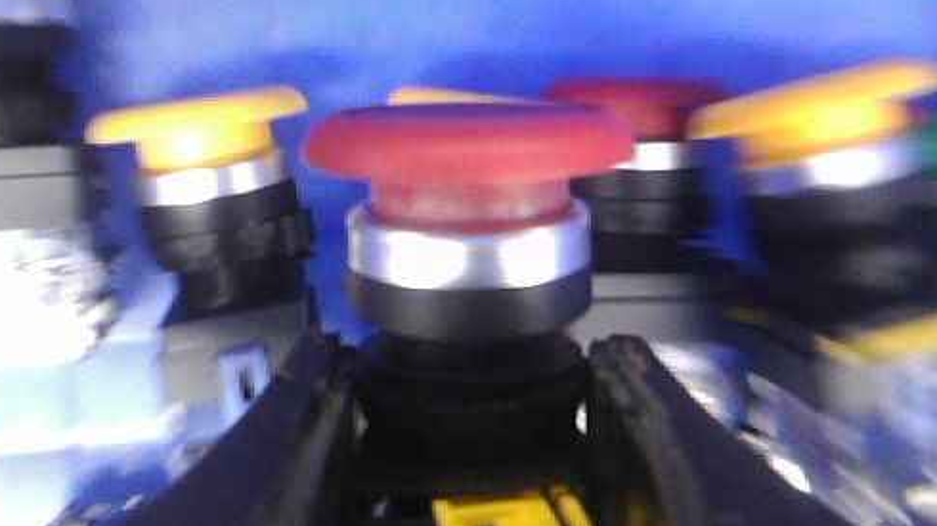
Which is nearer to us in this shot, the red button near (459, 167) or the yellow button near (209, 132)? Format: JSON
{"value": "red button"}
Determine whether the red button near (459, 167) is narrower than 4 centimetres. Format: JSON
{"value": true}
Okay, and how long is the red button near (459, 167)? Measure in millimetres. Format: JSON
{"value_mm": 33}
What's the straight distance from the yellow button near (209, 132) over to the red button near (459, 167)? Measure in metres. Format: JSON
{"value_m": 0.083}
